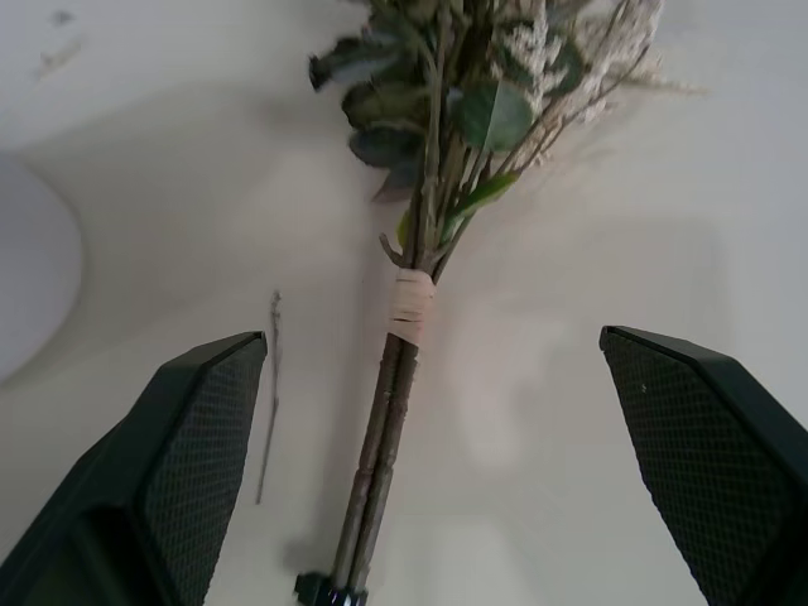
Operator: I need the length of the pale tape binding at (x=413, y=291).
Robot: around 2.3 cm
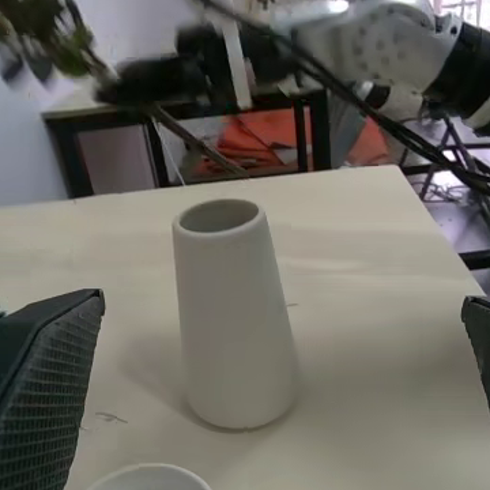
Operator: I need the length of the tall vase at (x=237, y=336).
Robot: around 15.0 cm
